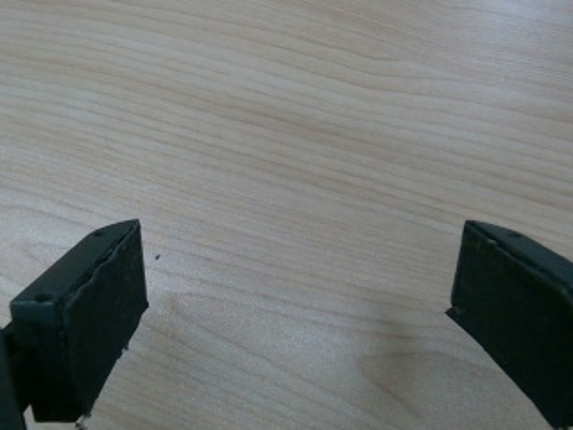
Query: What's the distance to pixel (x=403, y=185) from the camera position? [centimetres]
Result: 13.8 centimetres
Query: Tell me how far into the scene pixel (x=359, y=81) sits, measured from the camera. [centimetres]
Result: 16.1 centimetres
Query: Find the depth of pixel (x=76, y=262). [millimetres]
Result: 69 millimetres
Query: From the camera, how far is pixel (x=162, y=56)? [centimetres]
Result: 15.8 centimetres
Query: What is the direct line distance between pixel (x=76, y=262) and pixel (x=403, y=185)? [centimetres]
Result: 10.7 centimetres
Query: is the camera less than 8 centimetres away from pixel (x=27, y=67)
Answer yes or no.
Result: No
